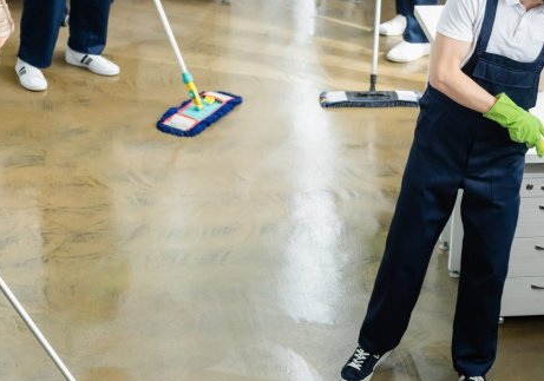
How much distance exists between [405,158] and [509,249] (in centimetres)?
167

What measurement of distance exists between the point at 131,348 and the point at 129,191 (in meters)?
1.05

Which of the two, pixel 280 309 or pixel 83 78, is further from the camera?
pixel 83 78

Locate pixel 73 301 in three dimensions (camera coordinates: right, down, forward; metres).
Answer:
(-0.66, 0.37, 4.70)

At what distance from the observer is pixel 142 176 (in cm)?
550

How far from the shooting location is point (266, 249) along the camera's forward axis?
5042mm

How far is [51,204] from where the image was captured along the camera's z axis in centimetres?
528

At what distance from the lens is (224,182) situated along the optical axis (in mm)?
5484

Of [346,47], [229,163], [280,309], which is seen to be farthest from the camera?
[346,47]

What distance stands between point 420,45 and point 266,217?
1.72 meters

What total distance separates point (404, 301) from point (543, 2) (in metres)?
1.05

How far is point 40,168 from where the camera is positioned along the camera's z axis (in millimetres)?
5537

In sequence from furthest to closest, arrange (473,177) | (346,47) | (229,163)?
(346,47) → (229,163) → (473,177)

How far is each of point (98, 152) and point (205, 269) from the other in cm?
99

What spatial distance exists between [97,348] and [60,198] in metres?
1.02

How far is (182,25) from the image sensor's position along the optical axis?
6.86 meters

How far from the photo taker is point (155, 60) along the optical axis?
6482 mm

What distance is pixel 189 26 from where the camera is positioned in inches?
270

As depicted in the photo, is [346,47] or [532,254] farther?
[346,47]

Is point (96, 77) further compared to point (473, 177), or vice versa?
point (96, 77)

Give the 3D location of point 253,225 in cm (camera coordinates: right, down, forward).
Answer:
(-7, 13, 519)

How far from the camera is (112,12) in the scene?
6998 millimetres

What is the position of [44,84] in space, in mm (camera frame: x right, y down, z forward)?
(-996, -465, 6165)
